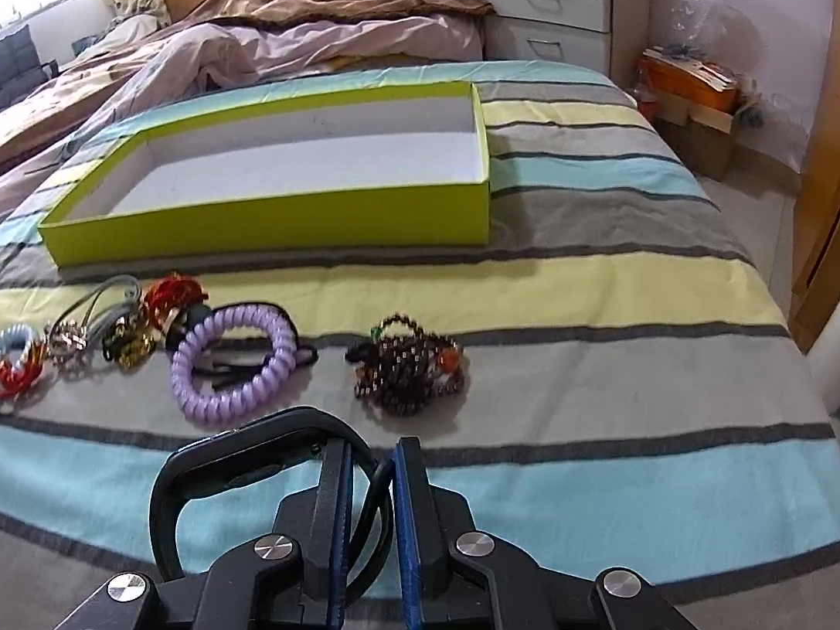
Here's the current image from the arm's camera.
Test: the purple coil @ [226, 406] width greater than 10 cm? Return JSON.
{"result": false}

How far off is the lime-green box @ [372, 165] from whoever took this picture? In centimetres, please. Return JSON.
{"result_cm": 28.8}

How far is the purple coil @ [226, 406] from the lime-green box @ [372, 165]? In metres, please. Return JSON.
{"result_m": 0.187}

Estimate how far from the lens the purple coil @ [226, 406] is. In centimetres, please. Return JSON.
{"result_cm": 16.9}

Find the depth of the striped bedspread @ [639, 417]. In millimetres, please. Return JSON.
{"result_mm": 145}

